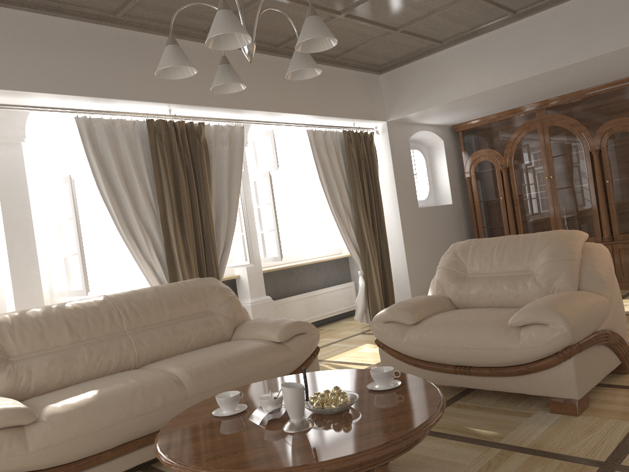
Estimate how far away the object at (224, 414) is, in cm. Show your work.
Edge pixels: (211, 413), (247, 406)
Real size ≈ 15.4 cm
Size in the image = √((247 − 211)² + (413 − 406)²) = 37 px
Focal length ≈ 540 px
Distance from the camera = focal length × real size ÷ size in the image = 540 × 15.4 ÷ 37 = 224.8 cm
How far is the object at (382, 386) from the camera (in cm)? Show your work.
Edge pixels: (366, 387), (401, 383)
Real size ≈ 15.1 cm
Size in the image = √((401 − 366)² + (387 − 383)²) = 35 px
Distance from the camera = focal length × real size ÷ size in the image = 540 × 15.1 ÷ 35 = 233.0 cm
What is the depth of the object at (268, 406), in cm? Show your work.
Edge pixels: (281, 387), (256, 424)
Real size ≈ 17.8 cm
Size in the image = √((281 − 256)² + (424 − 387)²) = 45 px
Distance from the camera = focal length × real size ÷ size in the image = 540 × 17.8 ÷ 45 = 213.6 cm
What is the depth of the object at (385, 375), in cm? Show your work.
Edge pixels: (370, 375), (400, 375)
Real size ≈ 12.8 cm
Size in the image = 400 − 370 = 30 px
Distance from the camera = focal length × real size ÷ size in the image = 540 × 12.8 ÷ 30 = 230.4 cm
